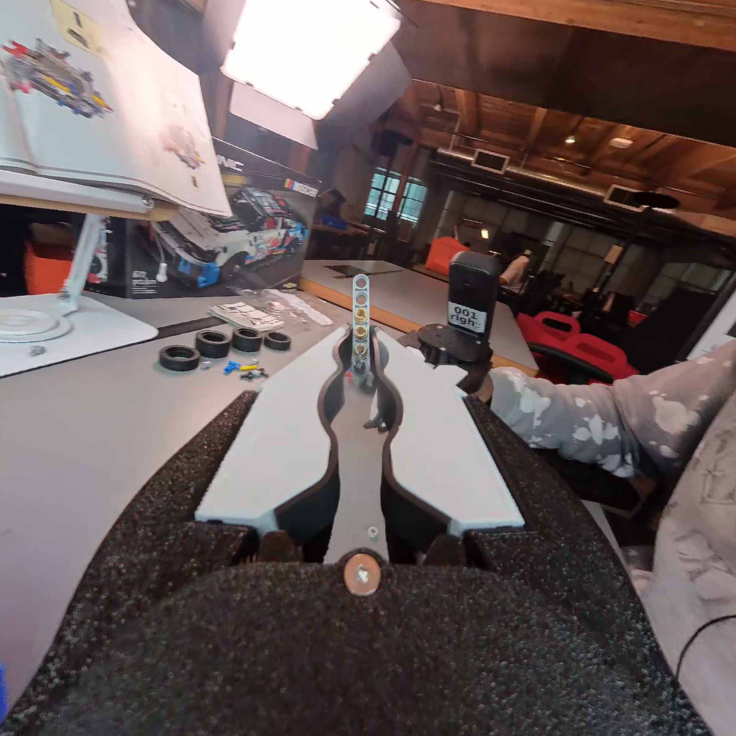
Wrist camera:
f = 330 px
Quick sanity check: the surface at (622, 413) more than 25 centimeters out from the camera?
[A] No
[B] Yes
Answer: B
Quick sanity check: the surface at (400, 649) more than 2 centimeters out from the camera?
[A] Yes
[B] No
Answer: A
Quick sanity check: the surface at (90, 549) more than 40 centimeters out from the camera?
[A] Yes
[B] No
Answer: B
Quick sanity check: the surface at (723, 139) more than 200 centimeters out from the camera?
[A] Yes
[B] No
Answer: A
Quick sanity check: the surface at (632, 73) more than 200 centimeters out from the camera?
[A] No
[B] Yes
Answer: B
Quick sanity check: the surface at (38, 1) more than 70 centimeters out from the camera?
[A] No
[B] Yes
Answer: A
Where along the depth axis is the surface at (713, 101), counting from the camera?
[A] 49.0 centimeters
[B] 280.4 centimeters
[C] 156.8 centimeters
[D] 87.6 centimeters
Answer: B
